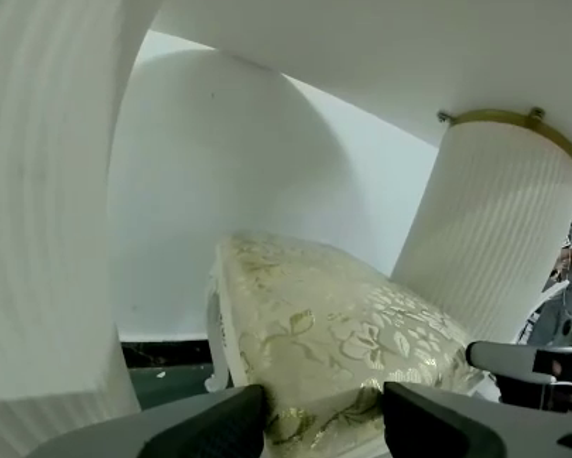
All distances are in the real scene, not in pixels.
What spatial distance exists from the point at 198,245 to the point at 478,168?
52.9 centimetres

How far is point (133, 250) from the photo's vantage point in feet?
1.36

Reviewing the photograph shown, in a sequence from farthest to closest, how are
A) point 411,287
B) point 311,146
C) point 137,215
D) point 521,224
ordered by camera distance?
point 311,146 > point 137,215 > point 411,287 > point 521,224

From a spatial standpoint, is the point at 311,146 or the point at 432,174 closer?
the point at 432,174

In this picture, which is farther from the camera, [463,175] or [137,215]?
[137,215]

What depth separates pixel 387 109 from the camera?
413 mm

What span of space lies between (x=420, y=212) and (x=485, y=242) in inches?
5.32

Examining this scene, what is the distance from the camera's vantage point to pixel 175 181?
1.375 feet

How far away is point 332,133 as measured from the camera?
496 mm

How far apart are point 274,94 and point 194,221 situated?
0.30 m

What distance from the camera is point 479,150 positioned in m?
0.24

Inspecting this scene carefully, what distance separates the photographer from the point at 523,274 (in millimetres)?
180

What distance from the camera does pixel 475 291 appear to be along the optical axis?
21.7 centimetres

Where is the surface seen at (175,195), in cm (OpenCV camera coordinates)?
(-21.8, -7.2, 42.5)

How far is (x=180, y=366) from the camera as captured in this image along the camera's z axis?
0.49 metres

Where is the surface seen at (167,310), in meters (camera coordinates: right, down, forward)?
(-0.293, 0.179, 0.469)

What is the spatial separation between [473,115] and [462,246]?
8.69 inches

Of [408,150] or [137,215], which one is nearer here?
[137,215]

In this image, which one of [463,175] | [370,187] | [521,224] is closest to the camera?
[521,224]

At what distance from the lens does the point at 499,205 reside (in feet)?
0.68

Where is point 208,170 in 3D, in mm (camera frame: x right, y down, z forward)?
(-155, -119, 435)

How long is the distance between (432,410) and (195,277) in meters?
0.51

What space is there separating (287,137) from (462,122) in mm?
337
